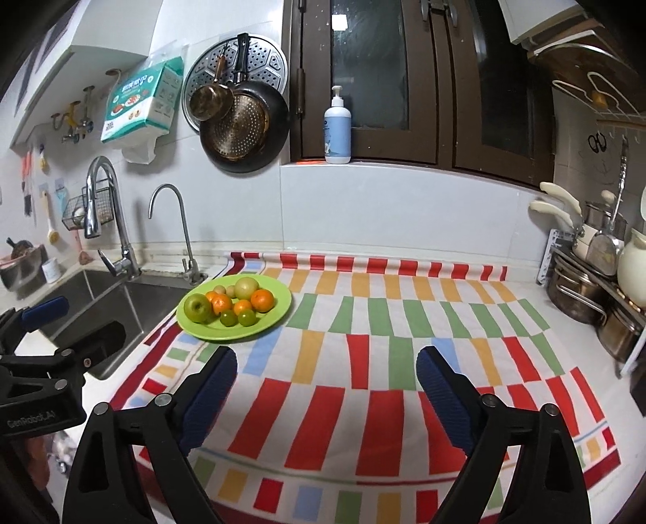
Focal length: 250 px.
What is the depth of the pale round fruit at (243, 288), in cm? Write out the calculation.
Real size ≈ 4.7 cm
Edge pixels: (237, 298), (252, 278)
Size in pixels = √((252 - 237)² + (298 - 278)²) = 25 px
Depth = focal length · real size / size in pixels = 250 · 4.7 / 25 = 47.0 cm
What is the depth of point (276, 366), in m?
0.323
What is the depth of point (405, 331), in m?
0.388
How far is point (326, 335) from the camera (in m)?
0.383
